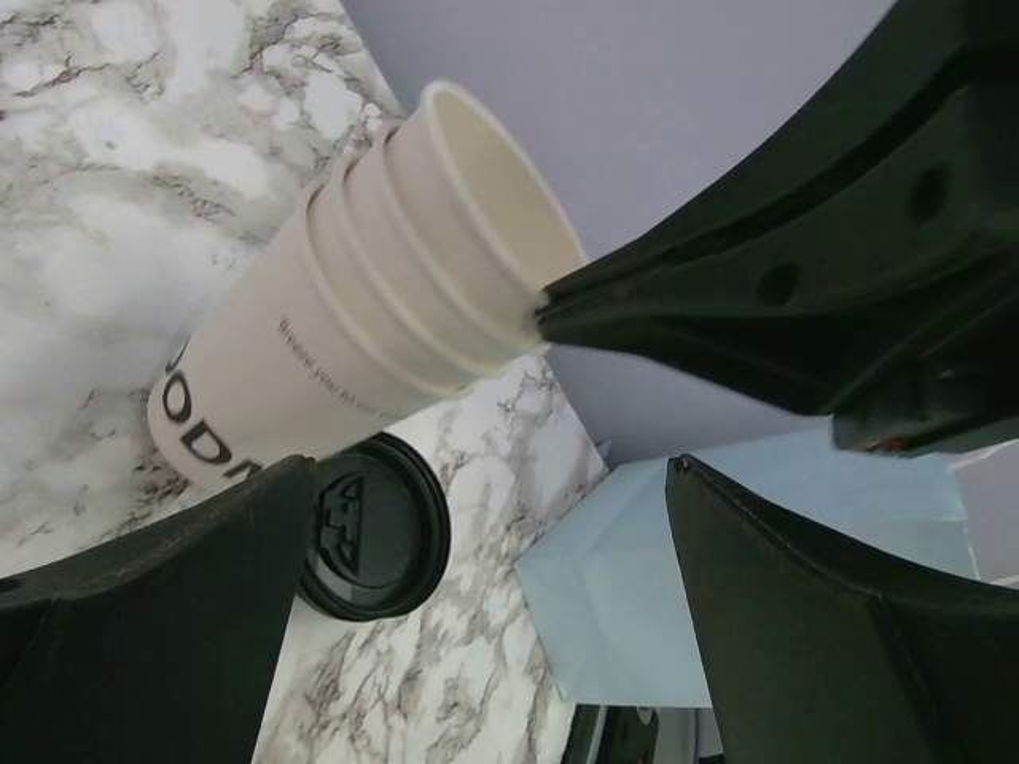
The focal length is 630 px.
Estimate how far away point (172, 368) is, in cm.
23.3
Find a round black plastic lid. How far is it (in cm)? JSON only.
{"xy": [376, 557], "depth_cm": 31.2}
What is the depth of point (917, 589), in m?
0.07
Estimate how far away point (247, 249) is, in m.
0.32
